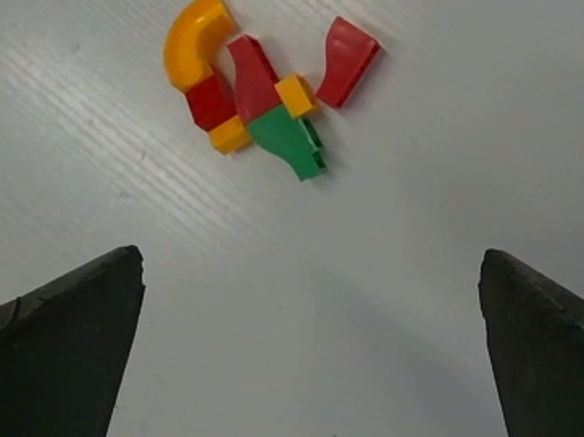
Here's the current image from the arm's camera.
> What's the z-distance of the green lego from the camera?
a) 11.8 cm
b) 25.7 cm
b) 25.7 cm
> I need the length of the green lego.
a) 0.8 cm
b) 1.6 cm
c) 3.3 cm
c) 3.3 cm
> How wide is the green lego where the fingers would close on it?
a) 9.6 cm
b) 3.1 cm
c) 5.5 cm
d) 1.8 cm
d) 1.8 cm
